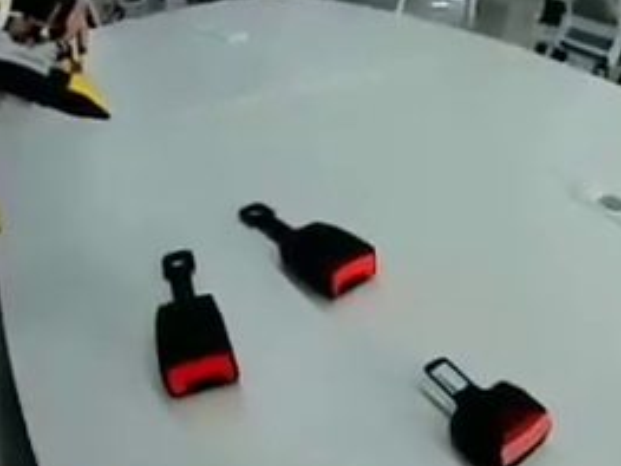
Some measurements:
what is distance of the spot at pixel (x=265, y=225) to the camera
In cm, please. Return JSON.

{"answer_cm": 45.7}

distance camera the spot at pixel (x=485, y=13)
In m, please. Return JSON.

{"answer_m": 4.914}

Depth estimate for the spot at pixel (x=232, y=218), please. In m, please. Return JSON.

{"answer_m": 0.483}

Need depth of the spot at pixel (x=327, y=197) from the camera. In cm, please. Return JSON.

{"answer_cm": 51.1}

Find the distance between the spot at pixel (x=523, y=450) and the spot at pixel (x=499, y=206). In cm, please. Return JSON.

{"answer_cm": 30.4}

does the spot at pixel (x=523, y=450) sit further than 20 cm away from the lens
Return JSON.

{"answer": true}

